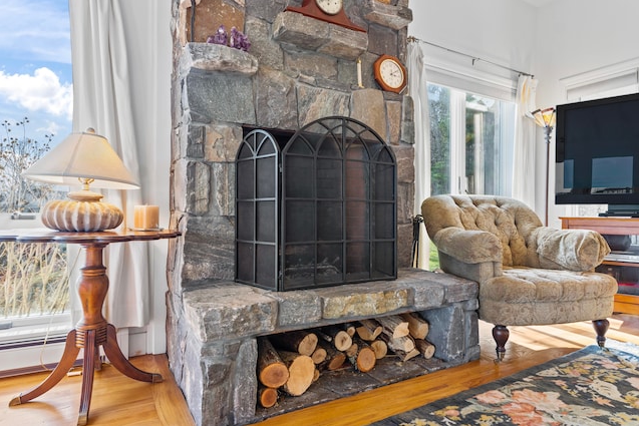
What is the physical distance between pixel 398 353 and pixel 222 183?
125cm

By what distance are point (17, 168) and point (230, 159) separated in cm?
108

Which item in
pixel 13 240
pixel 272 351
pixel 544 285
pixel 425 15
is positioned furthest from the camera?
pixel 425 15

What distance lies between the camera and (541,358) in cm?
217

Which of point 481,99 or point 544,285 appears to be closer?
point 544,285

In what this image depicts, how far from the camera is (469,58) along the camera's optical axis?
3504mm

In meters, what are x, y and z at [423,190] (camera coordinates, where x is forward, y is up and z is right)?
(3.09, 0.17, 0.82)

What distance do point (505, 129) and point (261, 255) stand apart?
3.17 meters

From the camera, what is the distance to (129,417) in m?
1.54

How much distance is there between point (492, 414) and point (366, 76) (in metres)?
1.86

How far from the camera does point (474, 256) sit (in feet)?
6.78

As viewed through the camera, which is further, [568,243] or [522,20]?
[522,20]

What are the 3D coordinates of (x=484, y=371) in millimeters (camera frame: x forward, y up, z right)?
(1981, -793, 824)

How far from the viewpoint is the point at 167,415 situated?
5.10ft

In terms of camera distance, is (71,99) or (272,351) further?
(71,99)

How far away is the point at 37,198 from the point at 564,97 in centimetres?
434

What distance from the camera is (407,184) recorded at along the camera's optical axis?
2.47 m

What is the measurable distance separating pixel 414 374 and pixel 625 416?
2.71 ft

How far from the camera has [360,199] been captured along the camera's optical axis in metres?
1.97

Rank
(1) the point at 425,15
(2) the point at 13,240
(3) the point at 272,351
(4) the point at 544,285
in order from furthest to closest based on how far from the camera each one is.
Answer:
(1) the point at 425,15, (4) the point at 544,285, (3) the point at 272,351, (2) the point at 13,240

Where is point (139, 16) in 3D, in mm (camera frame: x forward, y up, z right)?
(2163, 1076, -983)

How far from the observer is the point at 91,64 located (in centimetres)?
202

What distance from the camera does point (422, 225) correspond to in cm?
307
